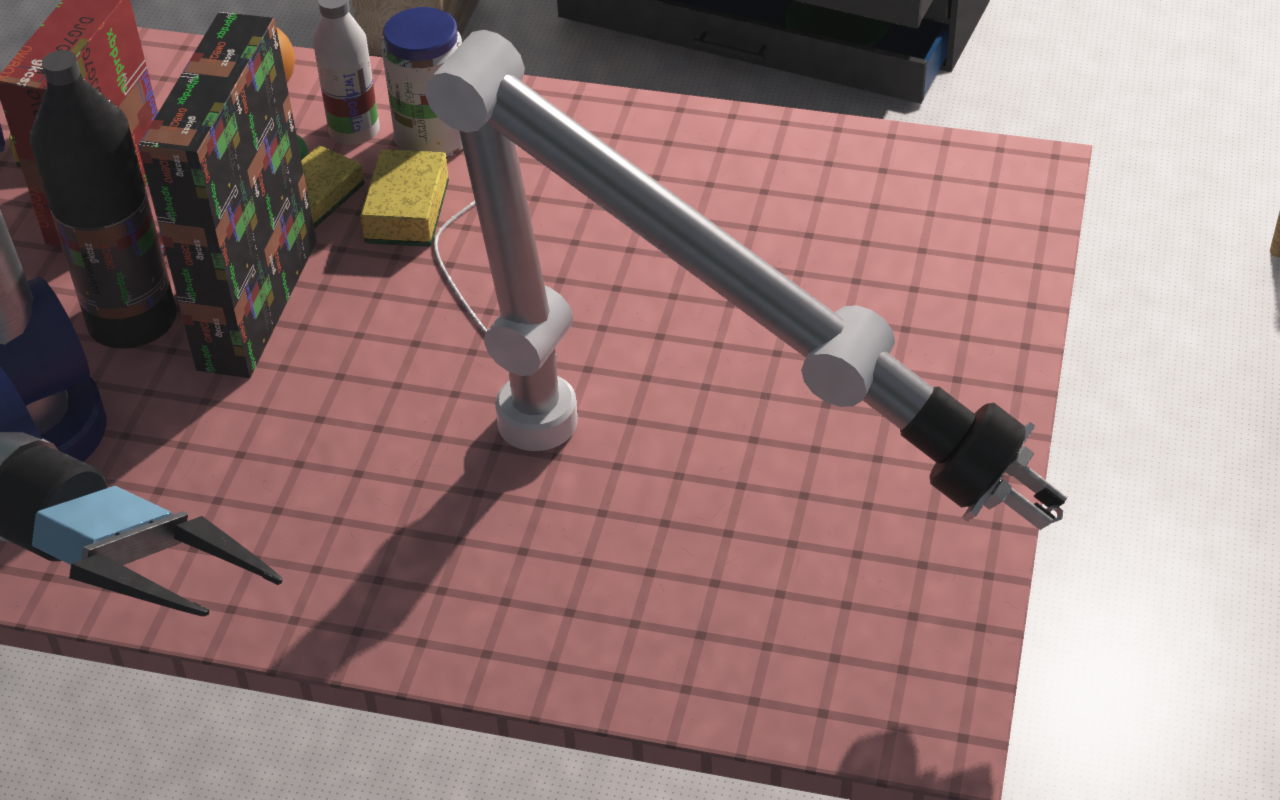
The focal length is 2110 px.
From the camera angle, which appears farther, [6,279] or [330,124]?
[330,124]

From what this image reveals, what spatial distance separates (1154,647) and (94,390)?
1.500 meters

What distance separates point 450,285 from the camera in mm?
2080

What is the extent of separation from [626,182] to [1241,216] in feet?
6.498

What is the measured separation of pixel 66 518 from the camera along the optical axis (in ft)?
4.764

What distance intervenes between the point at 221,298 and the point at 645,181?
0.470 m

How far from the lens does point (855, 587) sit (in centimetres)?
180.5

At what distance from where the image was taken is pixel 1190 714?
107.30 inches

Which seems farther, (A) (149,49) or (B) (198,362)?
(A) (149,49)

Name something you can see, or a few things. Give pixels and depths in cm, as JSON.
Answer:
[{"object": "box", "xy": [230, 192], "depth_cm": 188.7}, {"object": "jar", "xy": [409, 71], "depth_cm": 212.8}]

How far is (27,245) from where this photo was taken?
2143 millimetres

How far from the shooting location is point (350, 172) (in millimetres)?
2164

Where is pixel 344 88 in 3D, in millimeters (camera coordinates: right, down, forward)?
(-306, -323, 2185)

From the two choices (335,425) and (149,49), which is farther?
(149,49)

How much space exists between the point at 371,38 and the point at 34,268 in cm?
168.5

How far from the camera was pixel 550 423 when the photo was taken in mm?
1903

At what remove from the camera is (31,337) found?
1.843 meters

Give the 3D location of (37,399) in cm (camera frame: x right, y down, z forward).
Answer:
(-53.7, 0.0, 187.9)
